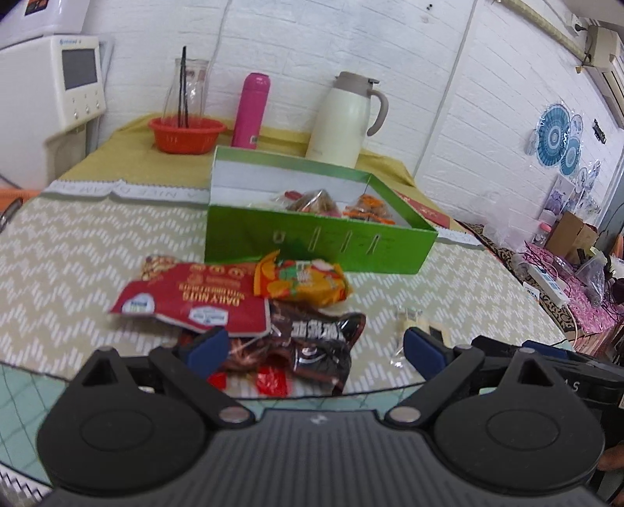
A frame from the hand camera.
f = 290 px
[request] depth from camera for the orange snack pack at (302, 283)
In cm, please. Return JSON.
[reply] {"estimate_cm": 26.8}
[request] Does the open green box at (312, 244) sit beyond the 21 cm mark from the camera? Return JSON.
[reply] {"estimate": true}
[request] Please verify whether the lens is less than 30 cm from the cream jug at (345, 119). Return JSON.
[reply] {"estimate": false}
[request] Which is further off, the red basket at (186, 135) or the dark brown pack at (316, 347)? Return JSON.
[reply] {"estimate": "red basket"}
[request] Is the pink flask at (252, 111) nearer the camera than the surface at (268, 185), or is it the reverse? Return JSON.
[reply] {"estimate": "surface at (268, 185)"}
